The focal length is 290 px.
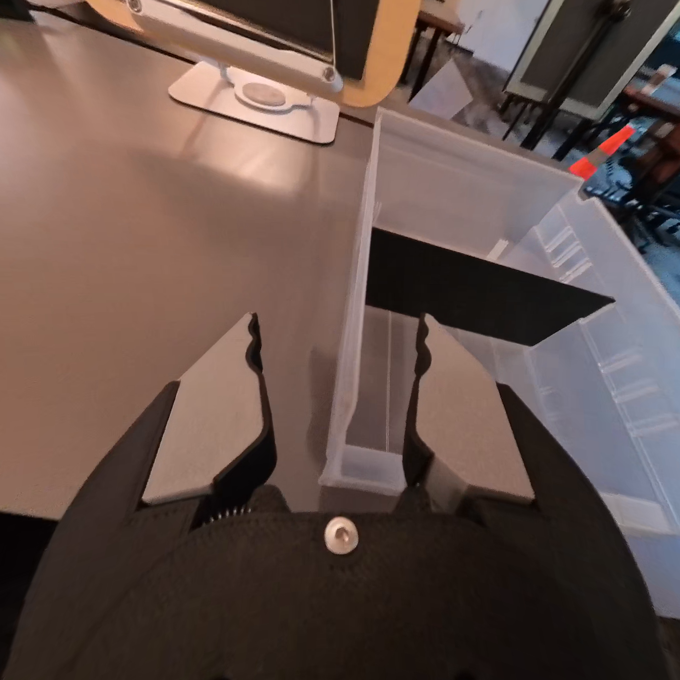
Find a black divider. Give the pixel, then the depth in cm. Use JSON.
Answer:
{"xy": [479, 291], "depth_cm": 23.0}

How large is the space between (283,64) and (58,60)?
31.1 centimetres

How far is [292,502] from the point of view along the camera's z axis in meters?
0.166

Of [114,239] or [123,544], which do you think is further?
[114,239]

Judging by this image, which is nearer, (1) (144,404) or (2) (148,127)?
(1) (144,404)

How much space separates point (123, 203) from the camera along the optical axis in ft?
0.848

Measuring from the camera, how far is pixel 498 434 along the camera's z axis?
7.3 centimetres

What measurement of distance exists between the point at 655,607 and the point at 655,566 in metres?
0.026

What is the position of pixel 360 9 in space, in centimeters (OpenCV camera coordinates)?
(2.1, -34.0, 29.4)

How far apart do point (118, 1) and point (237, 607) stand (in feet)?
1.599

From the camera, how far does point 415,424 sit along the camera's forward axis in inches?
2.96

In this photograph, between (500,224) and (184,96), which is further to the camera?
(184,96)

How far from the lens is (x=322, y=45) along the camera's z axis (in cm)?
30.2

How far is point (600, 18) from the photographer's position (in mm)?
557

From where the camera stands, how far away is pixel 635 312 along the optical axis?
205mm

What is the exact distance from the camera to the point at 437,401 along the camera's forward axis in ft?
0.271

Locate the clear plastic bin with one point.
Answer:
[362,257]

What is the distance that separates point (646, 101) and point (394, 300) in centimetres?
266.9

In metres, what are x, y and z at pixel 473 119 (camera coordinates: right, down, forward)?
(1.483, -2.448, 3.173)
